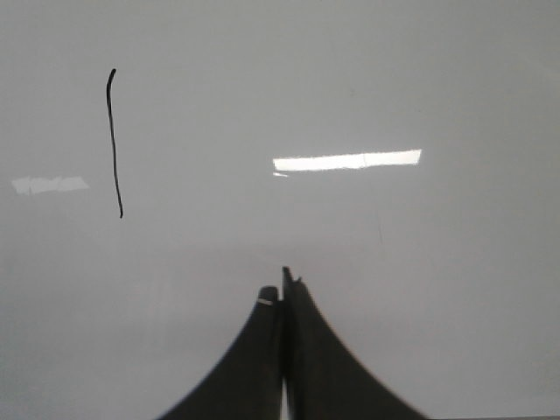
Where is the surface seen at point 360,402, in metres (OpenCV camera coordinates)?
(0.012, 0.030, 0.064)

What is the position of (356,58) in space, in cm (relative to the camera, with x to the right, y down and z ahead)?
(6.5, -11.6, 35.5)

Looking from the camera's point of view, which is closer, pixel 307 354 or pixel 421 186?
pixel 307 354

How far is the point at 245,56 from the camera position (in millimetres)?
361

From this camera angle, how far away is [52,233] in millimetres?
374

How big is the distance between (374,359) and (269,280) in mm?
108

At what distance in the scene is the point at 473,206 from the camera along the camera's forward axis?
13.82 inches

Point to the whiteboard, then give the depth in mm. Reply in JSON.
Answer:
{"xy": [394, 262], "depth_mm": 356}

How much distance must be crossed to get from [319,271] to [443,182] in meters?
0.124

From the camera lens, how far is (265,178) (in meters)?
0.361

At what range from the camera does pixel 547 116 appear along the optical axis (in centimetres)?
34.6

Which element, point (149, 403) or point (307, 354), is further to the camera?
point (149, 403)

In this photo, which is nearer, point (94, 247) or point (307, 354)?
point (307, 354)

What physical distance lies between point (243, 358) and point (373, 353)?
1.019 feet

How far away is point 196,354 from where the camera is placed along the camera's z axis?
36.9 centimetres

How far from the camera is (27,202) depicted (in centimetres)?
37.6

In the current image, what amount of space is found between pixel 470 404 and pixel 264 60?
13.02 inches

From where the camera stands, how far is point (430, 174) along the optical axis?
0.353 m
